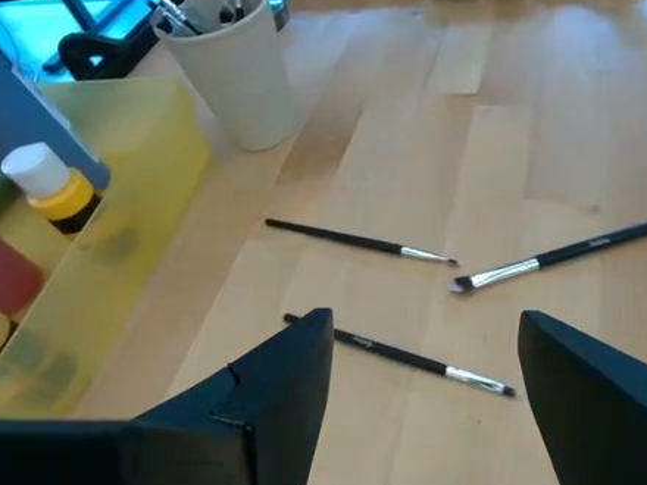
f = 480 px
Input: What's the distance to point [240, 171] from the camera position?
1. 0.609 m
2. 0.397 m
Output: 2
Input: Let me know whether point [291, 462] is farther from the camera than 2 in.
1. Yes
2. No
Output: 1
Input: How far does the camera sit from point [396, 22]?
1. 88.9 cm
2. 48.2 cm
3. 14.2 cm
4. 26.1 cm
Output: 2
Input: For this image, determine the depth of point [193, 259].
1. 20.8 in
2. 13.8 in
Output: 2
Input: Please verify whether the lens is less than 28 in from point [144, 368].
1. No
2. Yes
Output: 2
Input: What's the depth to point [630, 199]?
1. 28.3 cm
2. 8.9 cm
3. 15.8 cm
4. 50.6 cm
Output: 1
